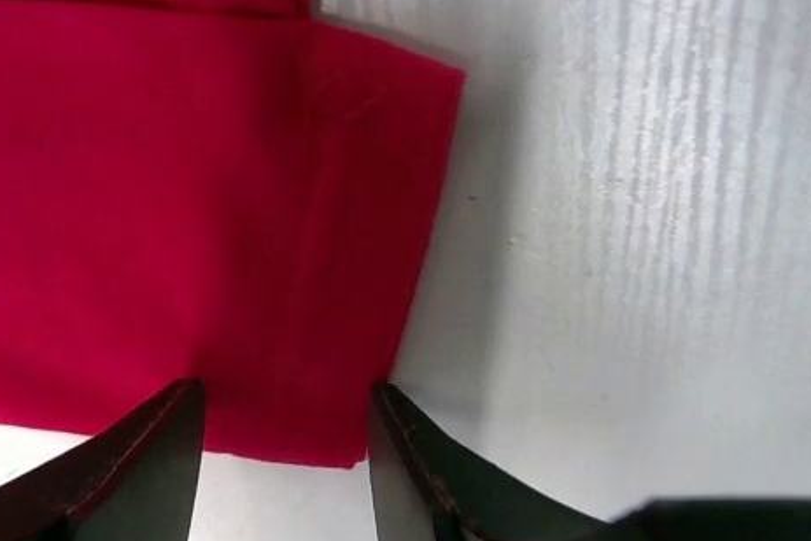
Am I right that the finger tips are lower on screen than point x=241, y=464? No
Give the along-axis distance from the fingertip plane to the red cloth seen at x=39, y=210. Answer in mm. Around 24 mm
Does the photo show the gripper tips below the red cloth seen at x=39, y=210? Yes
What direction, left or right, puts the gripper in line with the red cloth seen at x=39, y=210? Left
